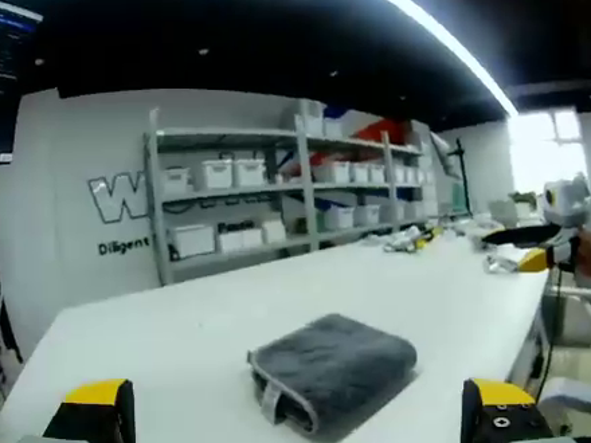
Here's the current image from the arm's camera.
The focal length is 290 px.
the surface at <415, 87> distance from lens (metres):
4.06
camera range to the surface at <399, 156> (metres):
4.83
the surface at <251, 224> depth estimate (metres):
3.43
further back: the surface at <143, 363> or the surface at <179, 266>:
surface at <179, 266>
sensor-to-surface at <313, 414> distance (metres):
0.24
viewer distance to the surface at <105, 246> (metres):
2.50
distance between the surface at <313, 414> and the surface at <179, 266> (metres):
2.39
